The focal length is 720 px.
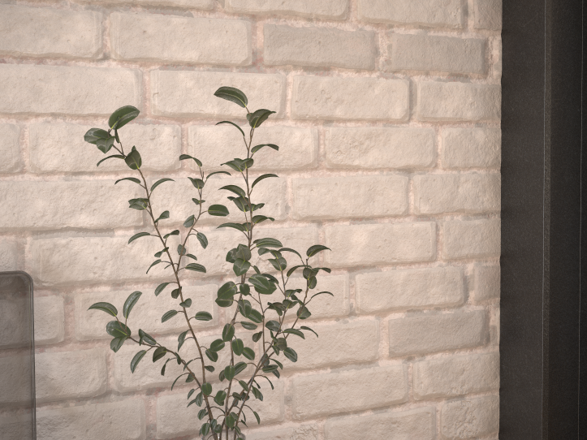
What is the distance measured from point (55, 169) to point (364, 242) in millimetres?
449

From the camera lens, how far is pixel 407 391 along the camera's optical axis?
3.66 feet

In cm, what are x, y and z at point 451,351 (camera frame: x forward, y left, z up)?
(114, -25, -20)

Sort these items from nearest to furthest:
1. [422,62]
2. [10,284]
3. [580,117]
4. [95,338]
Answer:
[10,284], [95,338], [422,62], [580,117]

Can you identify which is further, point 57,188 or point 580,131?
point 580,131

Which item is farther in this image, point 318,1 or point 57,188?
point 318,1

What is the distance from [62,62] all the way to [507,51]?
2.21 ft

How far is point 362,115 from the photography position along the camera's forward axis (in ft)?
3.43

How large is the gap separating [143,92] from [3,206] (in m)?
0.22

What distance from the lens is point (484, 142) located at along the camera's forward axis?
3.73 feet

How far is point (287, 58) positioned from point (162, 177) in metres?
0.24

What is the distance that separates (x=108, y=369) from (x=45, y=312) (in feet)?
0.37

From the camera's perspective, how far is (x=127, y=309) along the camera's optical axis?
81 cm

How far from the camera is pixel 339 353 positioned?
1063 mm

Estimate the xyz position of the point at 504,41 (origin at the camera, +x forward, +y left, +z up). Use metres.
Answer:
(1.13, -0.33, 0.28)

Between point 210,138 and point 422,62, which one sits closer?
point 210,138

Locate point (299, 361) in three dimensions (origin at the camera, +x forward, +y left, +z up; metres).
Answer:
(1.04, -0.01, -0.20)

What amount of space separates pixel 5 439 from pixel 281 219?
0.44 metres

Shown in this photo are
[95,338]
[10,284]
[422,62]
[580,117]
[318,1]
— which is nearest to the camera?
[10,284]

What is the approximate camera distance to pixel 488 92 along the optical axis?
1.13m

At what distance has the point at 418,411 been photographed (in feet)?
3.69

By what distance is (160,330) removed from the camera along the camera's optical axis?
95 centimetres

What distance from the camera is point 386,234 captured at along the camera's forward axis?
1078 millimetres
